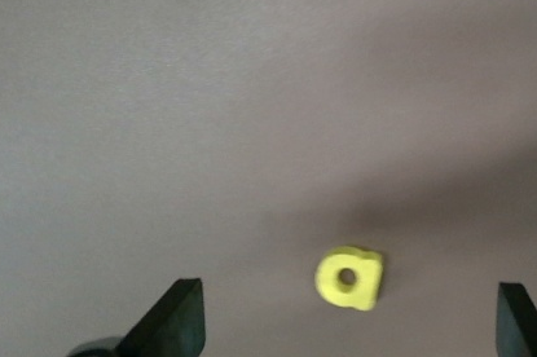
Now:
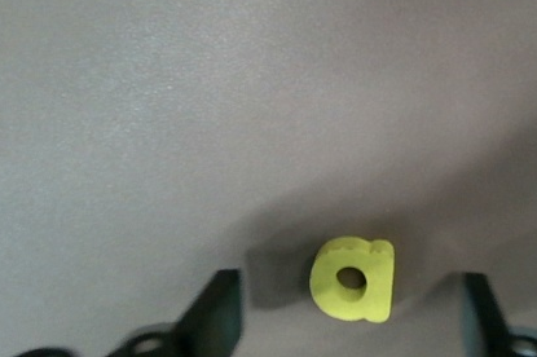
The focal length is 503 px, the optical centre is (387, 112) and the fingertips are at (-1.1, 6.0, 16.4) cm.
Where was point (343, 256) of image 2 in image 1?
[343, 260]
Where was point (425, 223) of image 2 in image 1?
[415, 229]
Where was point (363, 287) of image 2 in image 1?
[355, 283]
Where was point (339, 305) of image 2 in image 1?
[335, 295]
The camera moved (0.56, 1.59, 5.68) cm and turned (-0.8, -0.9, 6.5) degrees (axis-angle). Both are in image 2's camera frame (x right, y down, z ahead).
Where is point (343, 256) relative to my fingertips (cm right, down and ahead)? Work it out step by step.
Match in image 1: (343, 260)
Lens distortion: small
Corrected for the turn = (343, 260) rotated by (0.8, 0.9, -6.5) degrees = (368, 256)
Shift in x = 368 - 343 = 25 px
Pixels from centre = 368 - 387 = -19 px
Depth = (focal length · move right - pixels from centre · move ahead) / shift = (503 · 0.56 - (-19) · 5.68) / 25 = (281.68 - (-107.92)) / 25 = 389.6 / 25 = 15.6 cm
Right of the camera = (x - centre x) · depth / focal length = (343 - 387) · 15.6 / 503 = -1.4 cm
Down from the camera = (y - centre y) · depth / focal length = (256 - 112) · 15.6 / 503 = 4.5 cm
From the fingertips = (right, down, depth) - fingertips = (-1.4, 4.5, 15.6) - (-1.1, 6.0, 16.4) = (-0.3, -1.5, -0.8) cm
Between the fingers? maybe
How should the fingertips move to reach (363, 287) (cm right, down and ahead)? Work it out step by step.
Match in image 1: (355, 283)
Lens distortion: small
Corrected for the turn = (355, 283) rotated by (0.8, 0.9, -6.5) degrees = (382, 277)
Shift in x = 382 - 363 = 19 px
Pixels from centre = 382 - 387 = -5 px
Depth = (focal length · move right - pixels from centre · move ahead) / shift = (503 · 0.56 - (-5) · 5.68) / 19 = (281.68 - (-28.4)) / 19 = 310.08 / 19 = 16.3 cm
Right of the camera = (x - centre x) · depth / focal length = (363 - 387) · 16.3 / 503 = -0.8 cm
Down from the camera = (y - centre y) · depth / focal length = (287 - 112) · 16.3 / 503 = 5.7 cm
From the fingertips = (right, down, depth) - fingertips = (-0.8, 5.7, 16.3) - (-1.1, 6.0, 16.4) = (0.3, -0.3, -0.1) cm
Between the fingers? yes
